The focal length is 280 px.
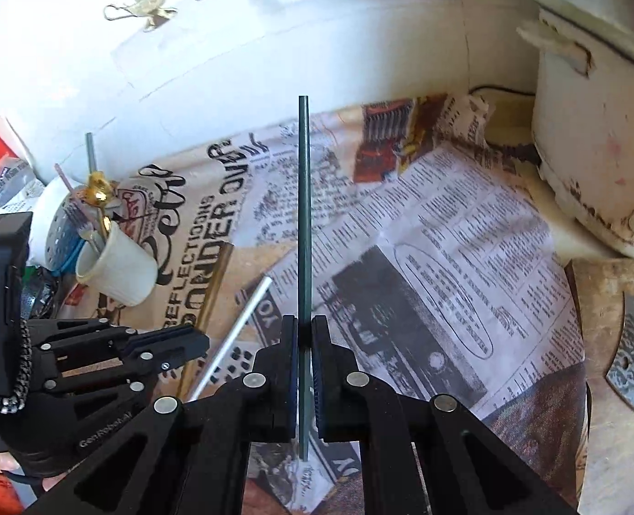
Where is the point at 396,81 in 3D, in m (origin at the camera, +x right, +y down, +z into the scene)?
(0.102, -0.218, 0.293)

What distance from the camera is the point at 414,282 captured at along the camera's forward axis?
240 mm

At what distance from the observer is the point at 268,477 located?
18.4 cm

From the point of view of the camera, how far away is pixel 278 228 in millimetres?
321

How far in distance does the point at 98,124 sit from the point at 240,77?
27.5cm

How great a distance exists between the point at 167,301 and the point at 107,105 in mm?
328

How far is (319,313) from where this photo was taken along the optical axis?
25.1 cm

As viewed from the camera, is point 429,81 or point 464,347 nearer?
point 464,347

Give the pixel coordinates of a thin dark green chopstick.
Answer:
[304, 209]

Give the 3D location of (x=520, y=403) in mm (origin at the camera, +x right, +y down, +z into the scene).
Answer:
(164, 115, 157)

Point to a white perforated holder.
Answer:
[54,224]

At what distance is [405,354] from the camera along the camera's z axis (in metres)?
0.21

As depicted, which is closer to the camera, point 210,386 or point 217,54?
point 210,386

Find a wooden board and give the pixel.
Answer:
[613,291]

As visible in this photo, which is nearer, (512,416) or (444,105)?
(512,416)

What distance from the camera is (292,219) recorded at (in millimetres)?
320

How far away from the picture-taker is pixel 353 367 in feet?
0.30

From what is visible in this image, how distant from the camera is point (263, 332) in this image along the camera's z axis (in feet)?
0.85

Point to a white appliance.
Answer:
(603, 146)

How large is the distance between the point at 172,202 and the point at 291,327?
0.41 meters

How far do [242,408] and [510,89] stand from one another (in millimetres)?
425
